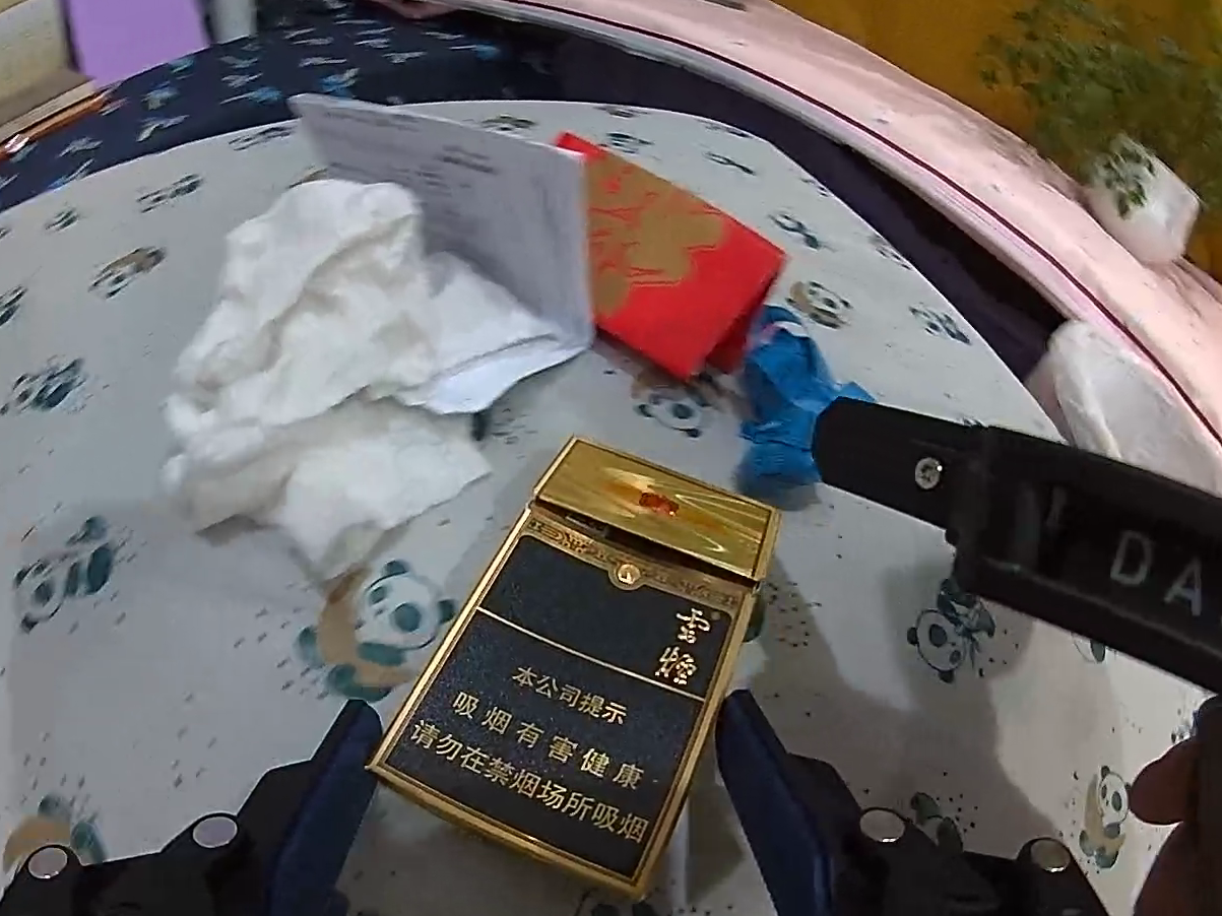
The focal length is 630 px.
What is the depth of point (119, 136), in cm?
35.4
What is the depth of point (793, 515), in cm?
16.7
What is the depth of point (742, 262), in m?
0.167
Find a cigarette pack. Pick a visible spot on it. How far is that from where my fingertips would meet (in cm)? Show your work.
Where the fingertips would meet: at (542, 701), depth ≈ 13.1 cm
Cigarette pack: at (583, 673), depth ≈ 11.3 cm
Ahead = object depth − fingertip depth = 11.3 − 13.1 = -1.8 cm
Right of the fingertips ≈ 0.8 cm
Down from the fingertips ≈ -1.0 cm
Distance = √(ahead² + right² + down²) = √((-1.8)² + 0.8² + (-1.0)²) = 2.2 cm
